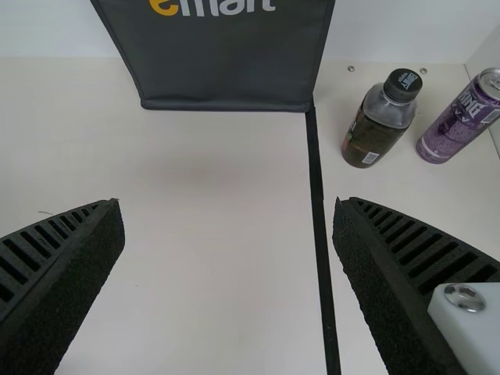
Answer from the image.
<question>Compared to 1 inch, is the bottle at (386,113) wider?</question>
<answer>yes</answer>
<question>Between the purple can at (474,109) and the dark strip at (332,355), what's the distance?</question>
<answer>around 14.2 inches</answer>
